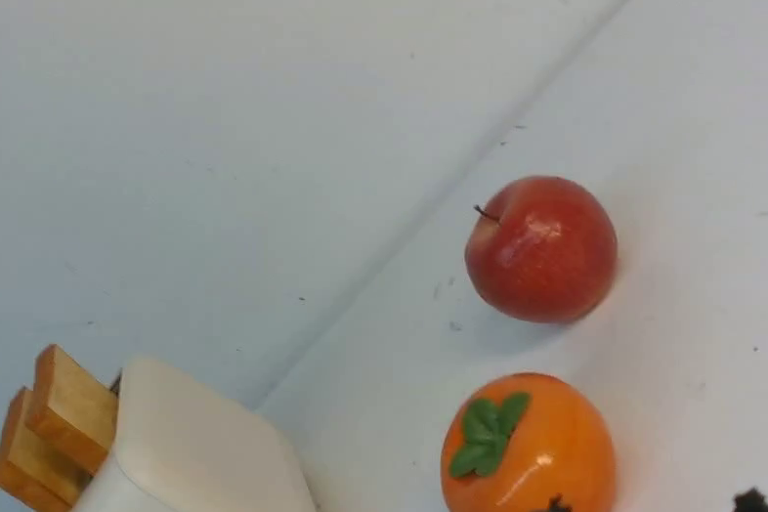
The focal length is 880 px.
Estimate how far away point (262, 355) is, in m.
0.834
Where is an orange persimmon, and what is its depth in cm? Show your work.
Pixel: (529, 445)
Endpoints: (442, 480), (612, 443)
Span in the image = sqrt((612 - 442)^2 + (480 - 443)^2) = 174 px
True span: about 7.8 cm
Distance = focal length * true span / span in the image = 880 * 7.8 / 174 = 39.4 cm
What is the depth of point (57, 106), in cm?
70.9
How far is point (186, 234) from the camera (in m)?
0.781
